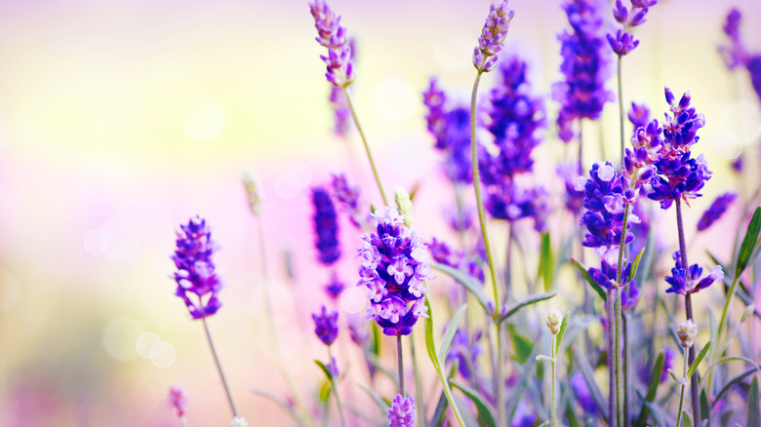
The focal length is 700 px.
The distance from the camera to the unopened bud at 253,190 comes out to 29.1 centimeters.
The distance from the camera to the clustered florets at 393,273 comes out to 20.3 centimeters.
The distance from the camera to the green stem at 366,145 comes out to 22.5 centimeters.
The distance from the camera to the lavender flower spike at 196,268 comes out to 24.2 centimeters.
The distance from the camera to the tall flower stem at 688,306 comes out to 22.9 centimeters.
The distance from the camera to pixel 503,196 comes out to 30.2 centimeters.
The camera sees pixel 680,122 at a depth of 20.8 centimeters.
